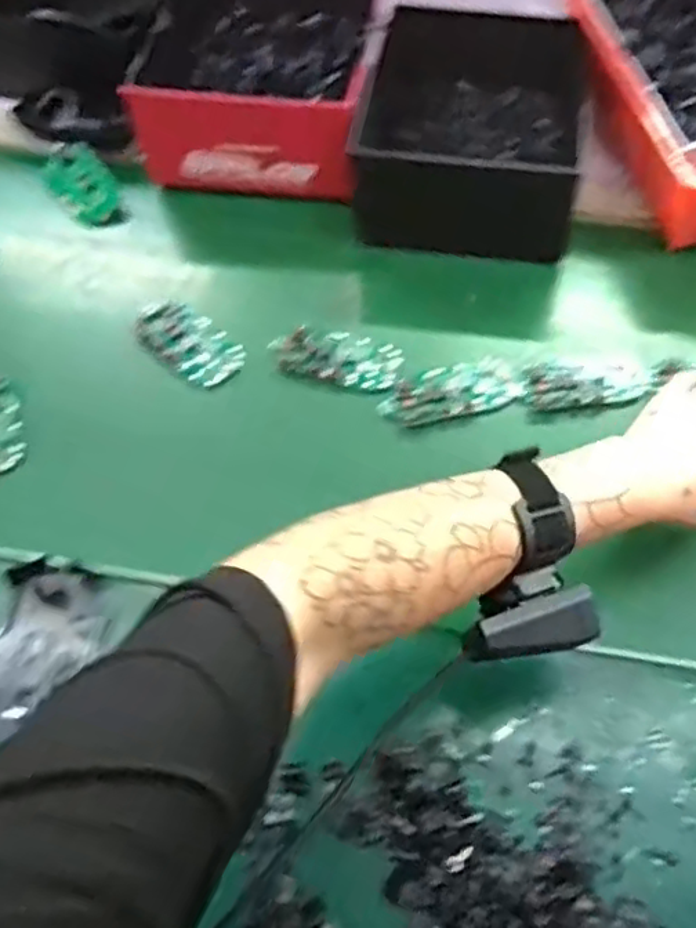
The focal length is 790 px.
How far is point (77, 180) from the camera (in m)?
0.690
